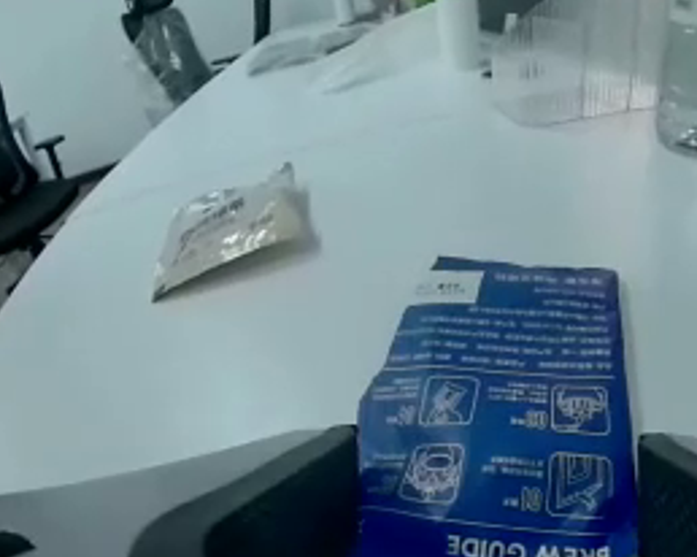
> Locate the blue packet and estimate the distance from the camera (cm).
column 506, row 406, 10.9 cm
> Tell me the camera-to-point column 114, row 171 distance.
That's 45.9 cm.
